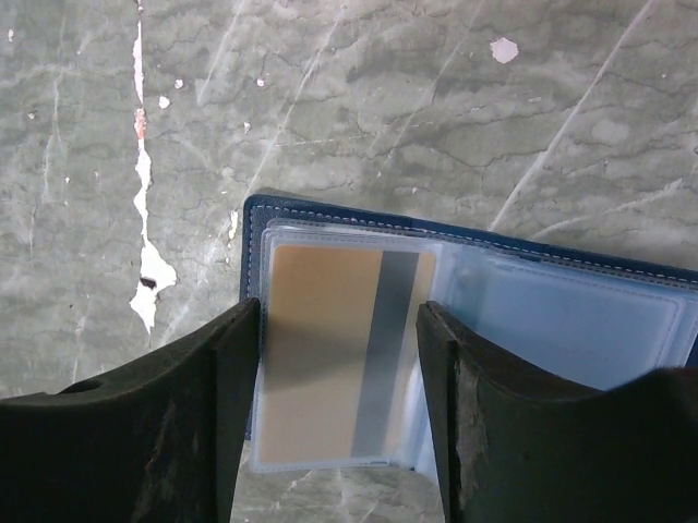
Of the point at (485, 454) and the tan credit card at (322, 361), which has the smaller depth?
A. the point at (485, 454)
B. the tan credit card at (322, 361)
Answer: A. the point at (485, 454)
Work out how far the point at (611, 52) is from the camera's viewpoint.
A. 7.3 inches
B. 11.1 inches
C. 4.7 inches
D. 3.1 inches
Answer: C. 4.7 inches
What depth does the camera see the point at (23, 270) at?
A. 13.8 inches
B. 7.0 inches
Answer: B. 7.0 inches
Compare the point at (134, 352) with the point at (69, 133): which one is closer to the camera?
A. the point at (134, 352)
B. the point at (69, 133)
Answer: B. the point at (69, 133)
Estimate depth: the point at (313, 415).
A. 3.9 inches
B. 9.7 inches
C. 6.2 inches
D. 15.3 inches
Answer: C. 6.2 inches
